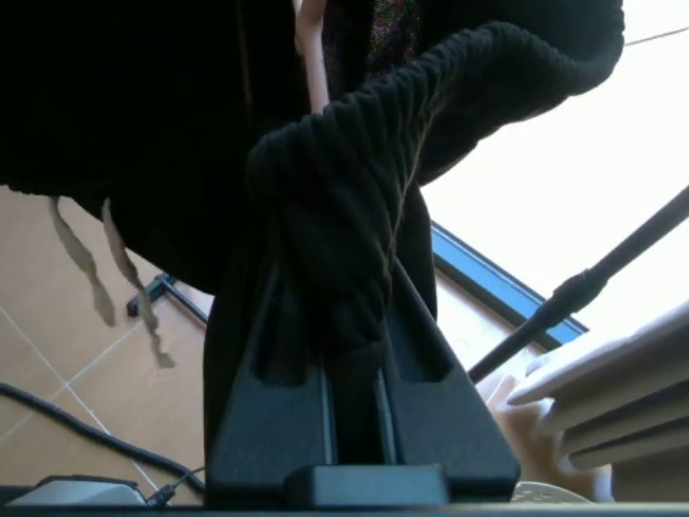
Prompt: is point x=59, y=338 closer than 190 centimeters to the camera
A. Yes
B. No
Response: A

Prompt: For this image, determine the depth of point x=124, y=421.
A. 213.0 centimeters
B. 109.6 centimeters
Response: B

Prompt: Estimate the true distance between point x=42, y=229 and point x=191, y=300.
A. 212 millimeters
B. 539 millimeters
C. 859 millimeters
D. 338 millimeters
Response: B

